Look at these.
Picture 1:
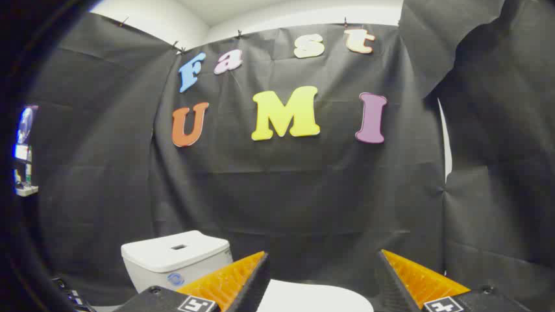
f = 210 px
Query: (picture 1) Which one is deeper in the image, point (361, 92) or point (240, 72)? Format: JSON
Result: {"value": "point (240, 72)"}
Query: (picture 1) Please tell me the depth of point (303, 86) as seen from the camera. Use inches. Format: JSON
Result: {"value_in": 37.9}
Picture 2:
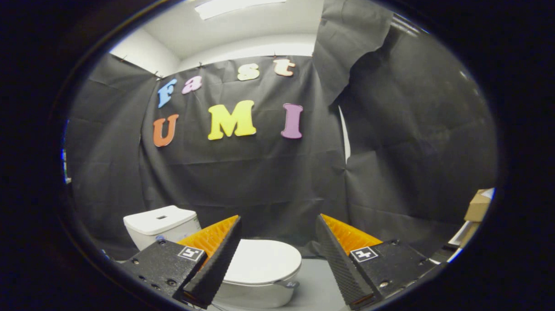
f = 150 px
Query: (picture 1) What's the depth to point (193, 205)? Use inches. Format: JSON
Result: {"value_in": 40.9}
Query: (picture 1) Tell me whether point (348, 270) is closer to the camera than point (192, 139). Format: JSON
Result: {"value": true}
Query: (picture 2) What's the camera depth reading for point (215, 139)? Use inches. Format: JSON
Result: {"value_in": 36.4}
